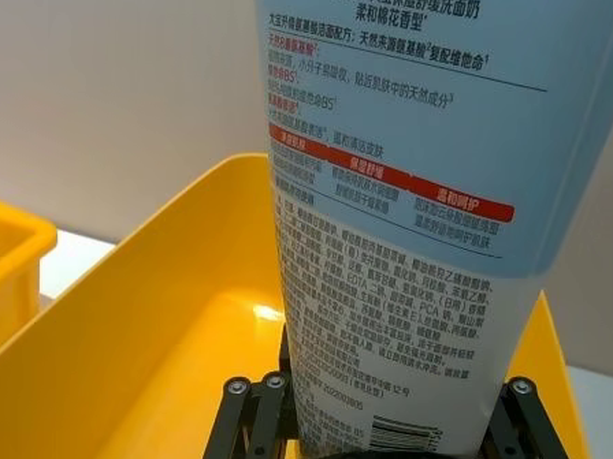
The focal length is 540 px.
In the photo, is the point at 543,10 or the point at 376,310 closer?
the point at 543,10

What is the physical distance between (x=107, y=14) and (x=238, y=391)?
0.299m

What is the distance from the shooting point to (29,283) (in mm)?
311

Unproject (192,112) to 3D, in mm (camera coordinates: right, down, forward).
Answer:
(-79, -81, 381)

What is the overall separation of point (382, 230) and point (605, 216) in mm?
342

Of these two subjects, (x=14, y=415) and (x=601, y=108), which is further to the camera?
(x=14, y=415)

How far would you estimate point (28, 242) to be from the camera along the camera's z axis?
30.0 centimetres

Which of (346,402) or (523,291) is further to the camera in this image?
(346,402)

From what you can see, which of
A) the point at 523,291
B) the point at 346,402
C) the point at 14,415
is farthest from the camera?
the point at 14,415

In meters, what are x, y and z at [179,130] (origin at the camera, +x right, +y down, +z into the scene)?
(-0.089, -0.070, 0.389)

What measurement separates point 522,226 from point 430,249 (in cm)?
1.5

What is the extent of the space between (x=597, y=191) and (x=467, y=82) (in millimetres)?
339

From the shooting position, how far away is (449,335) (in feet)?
0.322

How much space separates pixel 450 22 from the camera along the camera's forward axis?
7.3 centimetres

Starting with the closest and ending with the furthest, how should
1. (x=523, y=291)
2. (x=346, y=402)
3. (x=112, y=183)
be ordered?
1. (x=523, y=291)
2. (x=346, y=402)
3. (x=112, y=183)

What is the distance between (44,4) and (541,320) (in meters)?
0.361

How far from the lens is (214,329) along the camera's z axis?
1.234 feet

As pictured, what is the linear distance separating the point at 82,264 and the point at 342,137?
36.6 cm

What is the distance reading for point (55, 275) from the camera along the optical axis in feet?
1.302

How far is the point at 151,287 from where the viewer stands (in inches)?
11.05

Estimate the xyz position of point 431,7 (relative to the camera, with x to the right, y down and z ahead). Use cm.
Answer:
(1.7, -3.1, 7.3)

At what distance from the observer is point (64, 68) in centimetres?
37.8

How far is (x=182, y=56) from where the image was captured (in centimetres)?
36.3
